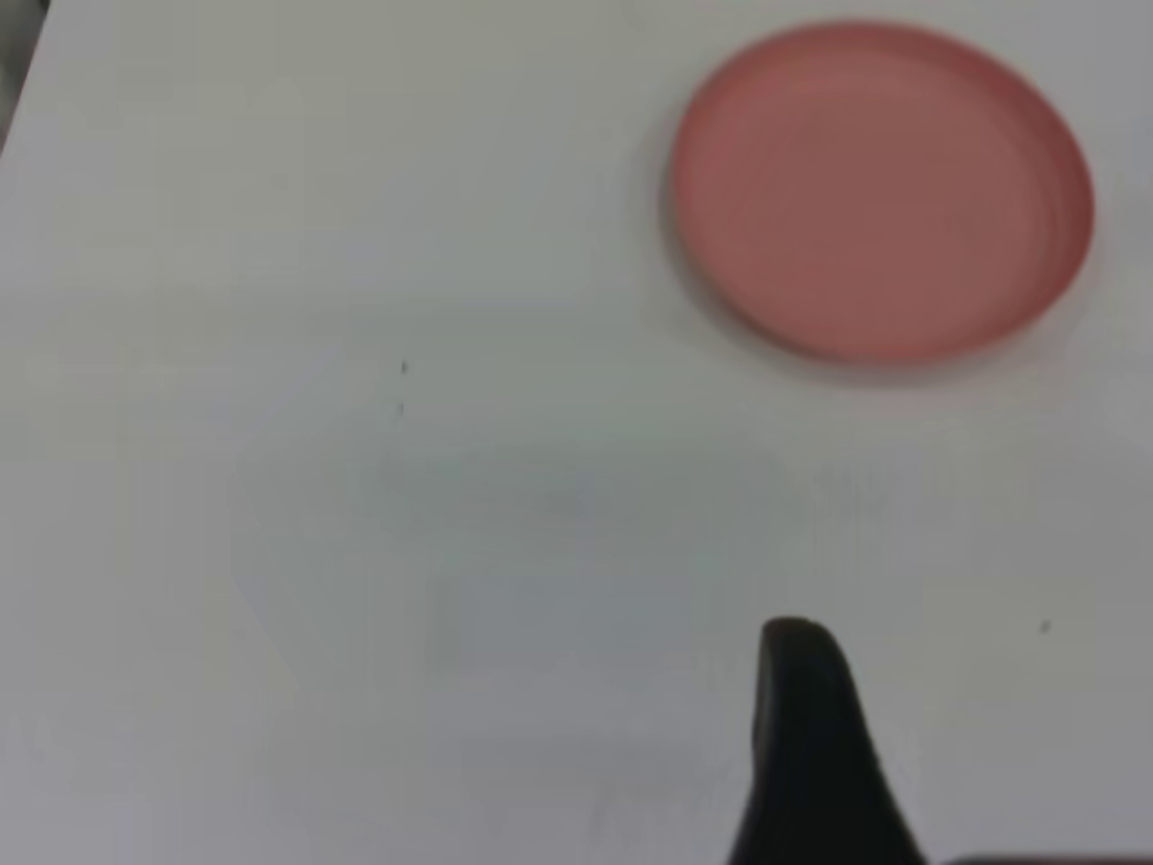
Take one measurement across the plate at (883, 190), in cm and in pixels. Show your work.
Real span ≈ 20.4 cm
Opposite edges: (671, 176), (1095, 212)
Span in the image = √((1095 − 671)² + (212 − 176)²) = 426 px
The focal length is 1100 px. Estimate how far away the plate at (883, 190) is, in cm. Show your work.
Distance = focal length × real span ÷ span in the image = 1100 × 20.4 ÷ 426 = 52.7 cm
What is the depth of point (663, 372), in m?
0.51
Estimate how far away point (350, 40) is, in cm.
58.4
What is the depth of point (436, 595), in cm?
46.0
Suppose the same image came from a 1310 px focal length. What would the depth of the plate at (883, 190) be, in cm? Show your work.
Distance = focal length × real span ÷ span in the image = 1310 × 20.4 ÷ 426 = 62.7 cm
